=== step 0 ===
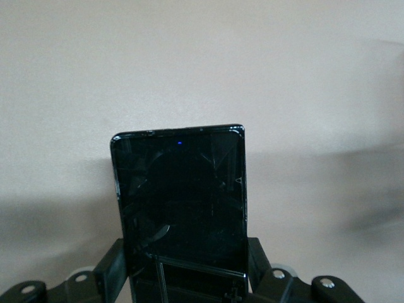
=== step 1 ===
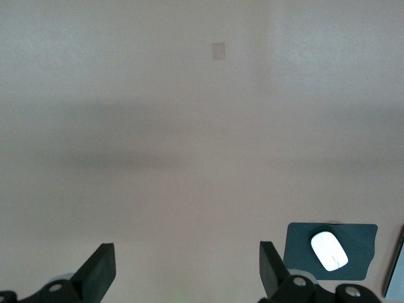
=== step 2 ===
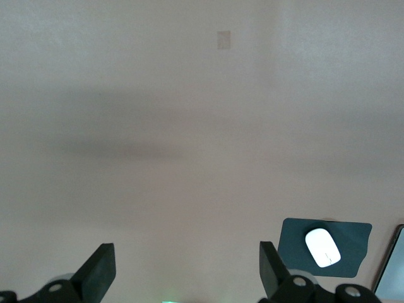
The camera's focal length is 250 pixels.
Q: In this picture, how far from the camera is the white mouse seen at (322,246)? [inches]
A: roughly 21.5 inches
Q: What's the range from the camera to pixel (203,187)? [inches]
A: roughly 20.7 inches
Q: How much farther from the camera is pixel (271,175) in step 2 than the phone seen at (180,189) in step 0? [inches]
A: 15.1 inches
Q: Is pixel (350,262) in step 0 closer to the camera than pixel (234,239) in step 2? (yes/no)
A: yes
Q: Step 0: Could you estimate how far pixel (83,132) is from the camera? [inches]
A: roughly 7.6 inches
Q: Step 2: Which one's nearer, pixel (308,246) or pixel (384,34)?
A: pixel (384,34)
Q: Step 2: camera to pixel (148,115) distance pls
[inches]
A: roughly 18.8 inches
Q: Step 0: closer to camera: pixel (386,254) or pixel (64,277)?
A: pixel (64,277)
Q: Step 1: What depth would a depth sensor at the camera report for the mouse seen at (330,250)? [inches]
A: roughly 21.4 inches
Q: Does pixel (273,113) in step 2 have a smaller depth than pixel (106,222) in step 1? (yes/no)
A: yes
